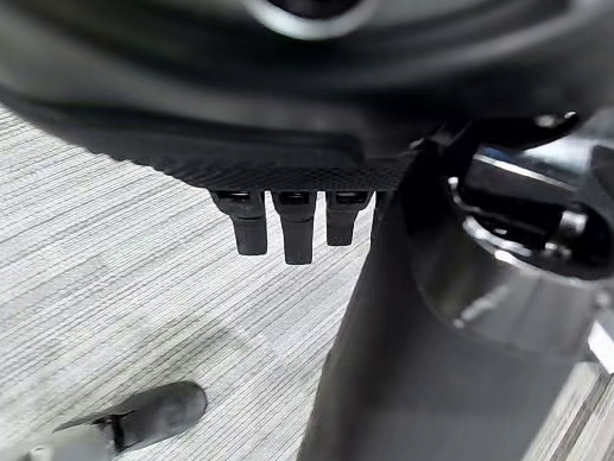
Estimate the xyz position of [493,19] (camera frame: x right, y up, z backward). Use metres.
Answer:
(0.024, 0.027, -0.044)

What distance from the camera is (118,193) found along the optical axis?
615mm

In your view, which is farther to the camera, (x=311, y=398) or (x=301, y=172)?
(x=311, y=398)

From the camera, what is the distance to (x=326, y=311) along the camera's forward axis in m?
0.682

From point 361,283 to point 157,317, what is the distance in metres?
0.580

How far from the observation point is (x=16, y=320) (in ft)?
1.759

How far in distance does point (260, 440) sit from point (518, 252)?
64.8cm

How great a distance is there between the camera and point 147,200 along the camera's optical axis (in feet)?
2.055

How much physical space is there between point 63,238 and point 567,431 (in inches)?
40.35

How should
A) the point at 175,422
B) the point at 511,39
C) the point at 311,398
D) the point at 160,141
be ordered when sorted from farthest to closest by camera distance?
1. the point at 311,398
2. the point at 175,422
3. the point at 160,141
4. the point at 511,39

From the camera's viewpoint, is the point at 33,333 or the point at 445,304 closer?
the point at 445,304

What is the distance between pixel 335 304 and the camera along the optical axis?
691mm

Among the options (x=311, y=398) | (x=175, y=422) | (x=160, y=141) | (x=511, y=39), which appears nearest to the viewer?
(x=511, y=39)

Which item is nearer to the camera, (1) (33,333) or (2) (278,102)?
(2) (278,102)

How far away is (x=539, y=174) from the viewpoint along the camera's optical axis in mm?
53

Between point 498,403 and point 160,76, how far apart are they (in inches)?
3.03

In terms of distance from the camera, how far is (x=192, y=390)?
55.1 centimetres

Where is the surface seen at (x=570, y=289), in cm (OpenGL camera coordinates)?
(3.8, -0.9, -4.9)

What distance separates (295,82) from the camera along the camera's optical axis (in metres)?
0.053

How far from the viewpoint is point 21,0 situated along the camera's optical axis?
0.159 feet

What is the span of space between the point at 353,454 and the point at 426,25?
0.087 meters

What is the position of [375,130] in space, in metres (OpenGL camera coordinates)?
(0.011, 0.016, -0.058)

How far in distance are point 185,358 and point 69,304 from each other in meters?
0.184
